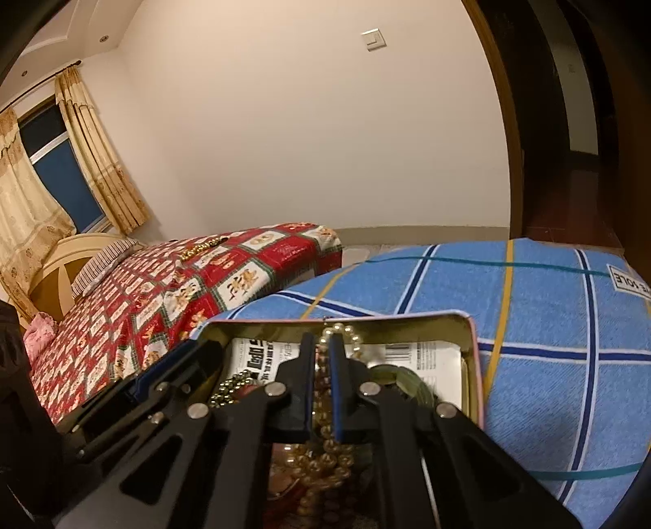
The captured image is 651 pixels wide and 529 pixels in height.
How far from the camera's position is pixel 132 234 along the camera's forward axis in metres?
1.66

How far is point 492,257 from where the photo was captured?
0.582ft

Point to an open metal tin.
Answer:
(472,358)

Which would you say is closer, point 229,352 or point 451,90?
point 229,352

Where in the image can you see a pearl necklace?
(326, 407)

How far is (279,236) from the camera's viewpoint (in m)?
0.48

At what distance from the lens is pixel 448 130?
2.621 feet

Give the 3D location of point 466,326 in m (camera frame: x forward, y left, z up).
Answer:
(0.115, -0.079, -0.026)

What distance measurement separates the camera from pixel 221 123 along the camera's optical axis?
1.27 metres

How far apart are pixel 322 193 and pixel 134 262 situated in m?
1.09

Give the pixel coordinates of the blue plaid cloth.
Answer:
[549,326]

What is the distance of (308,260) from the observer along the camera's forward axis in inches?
16.41

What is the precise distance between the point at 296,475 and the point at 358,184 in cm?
126.6

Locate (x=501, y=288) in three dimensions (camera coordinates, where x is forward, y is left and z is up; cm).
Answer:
(15.3, -14.1, -0.8)

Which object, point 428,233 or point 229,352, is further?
point 428,233

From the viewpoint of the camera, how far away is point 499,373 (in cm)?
11.6

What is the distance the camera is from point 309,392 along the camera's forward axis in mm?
81

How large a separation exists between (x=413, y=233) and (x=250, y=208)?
1117mm

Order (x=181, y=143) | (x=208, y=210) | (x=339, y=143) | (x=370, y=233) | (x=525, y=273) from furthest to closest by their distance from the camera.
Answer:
(x=208, y=210)
(x=181, y=143)
(x=370, y=233)
(x=339, y=143)
(x=525, y=273)

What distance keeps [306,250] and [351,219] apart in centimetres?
101.7
